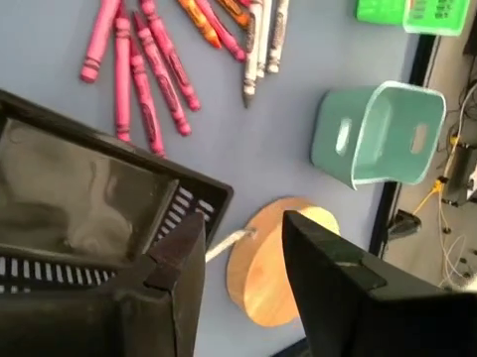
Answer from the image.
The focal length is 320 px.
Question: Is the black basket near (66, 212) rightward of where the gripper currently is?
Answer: No.

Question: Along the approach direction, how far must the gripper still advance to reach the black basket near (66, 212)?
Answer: Looks like 4.0 in.

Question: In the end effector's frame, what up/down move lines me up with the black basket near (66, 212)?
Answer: Move 1.8 in down.

